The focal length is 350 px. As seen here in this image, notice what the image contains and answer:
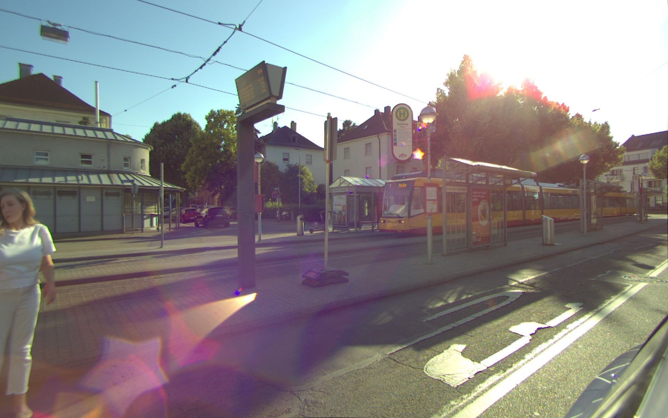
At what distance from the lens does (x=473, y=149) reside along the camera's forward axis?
26.9 m

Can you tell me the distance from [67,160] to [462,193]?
21.2m

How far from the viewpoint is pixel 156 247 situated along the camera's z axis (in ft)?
41.2

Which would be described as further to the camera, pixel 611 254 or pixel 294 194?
pixel 294 194

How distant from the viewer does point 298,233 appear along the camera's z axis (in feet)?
59.9

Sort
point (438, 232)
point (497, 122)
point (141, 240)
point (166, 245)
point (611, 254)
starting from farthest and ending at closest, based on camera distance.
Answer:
point (497, 122) → point (438, 232) → point (141, 240) → point (166, 245) → point (611, 254)

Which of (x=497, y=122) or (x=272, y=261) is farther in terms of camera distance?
(x=497, y=122)

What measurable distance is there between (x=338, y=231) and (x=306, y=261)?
1069 cm

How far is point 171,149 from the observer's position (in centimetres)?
6207

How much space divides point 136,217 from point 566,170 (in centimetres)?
4738

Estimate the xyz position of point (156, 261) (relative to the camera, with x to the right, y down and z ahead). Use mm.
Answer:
(-4483, 1389, 8926)

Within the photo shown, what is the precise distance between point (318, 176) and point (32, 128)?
42039mm

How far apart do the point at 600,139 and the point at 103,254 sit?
2211 inches

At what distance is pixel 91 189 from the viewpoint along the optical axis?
18.9 metres

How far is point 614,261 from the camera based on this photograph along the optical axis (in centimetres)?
919

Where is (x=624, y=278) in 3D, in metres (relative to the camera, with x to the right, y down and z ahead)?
(6.01, 1.45, 7.04)

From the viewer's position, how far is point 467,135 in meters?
27.5

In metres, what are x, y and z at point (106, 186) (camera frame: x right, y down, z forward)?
(-12.37, -1.01, 19.20)

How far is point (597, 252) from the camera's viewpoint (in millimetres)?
11074

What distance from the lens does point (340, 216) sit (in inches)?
796

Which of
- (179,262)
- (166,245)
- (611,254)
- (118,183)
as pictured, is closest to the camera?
(179,262)

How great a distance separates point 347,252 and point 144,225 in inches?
648

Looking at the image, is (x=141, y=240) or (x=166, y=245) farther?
(x=141, y=240)
